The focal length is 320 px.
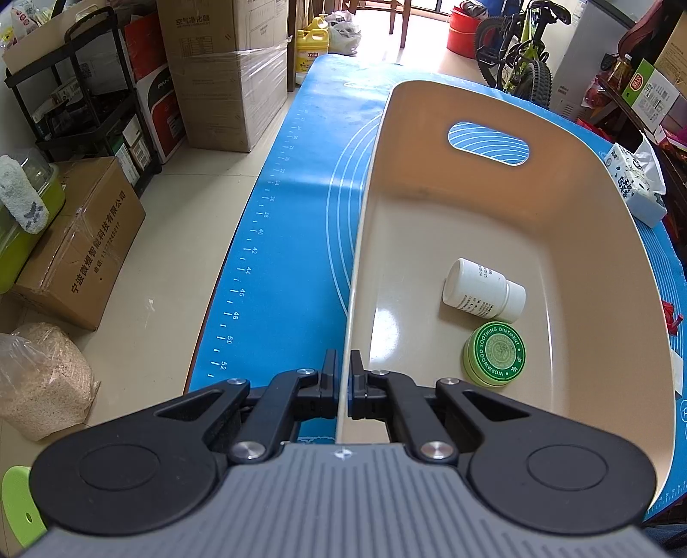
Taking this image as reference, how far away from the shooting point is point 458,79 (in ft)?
1.490

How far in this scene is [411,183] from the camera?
286 mm

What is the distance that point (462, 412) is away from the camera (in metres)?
0.072

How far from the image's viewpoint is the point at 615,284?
0.185m

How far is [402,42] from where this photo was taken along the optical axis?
1.508 meters

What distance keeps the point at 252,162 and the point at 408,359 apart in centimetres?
88.5

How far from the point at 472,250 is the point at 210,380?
0.783ft

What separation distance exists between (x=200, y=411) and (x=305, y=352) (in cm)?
14.6

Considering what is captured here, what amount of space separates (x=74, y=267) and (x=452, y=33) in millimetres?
2297

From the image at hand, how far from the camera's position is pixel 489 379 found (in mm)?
199

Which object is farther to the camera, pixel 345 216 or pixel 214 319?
pixel 345 216

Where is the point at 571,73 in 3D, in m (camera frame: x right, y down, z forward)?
(1.008, -0.925, 0.932)

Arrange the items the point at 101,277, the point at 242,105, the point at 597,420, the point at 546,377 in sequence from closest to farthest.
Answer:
the point at 597,420, the point at 546,377, the point at 101,277, the point at 242,105

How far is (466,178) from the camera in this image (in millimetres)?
275

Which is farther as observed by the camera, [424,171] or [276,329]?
[424,171]

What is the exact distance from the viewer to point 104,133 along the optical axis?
0.575 m

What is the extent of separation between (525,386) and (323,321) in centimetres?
16.7

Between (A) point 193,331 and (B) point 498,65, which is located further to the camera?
(B) point 498,65

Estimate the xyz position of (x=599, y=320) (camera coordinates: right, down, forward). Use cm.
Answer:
(20.2, 3.2, 19.5)

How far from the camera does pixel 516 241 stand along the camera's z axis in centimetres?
28.1

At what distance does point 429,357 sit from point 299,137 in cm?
26.3

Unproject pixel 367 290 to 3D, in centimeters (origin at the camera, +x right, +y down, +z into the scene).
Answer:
(1.6, 0.7, 24.1)

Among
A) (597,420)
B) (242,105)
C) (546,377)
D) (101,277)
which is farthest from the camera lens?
(242,105)
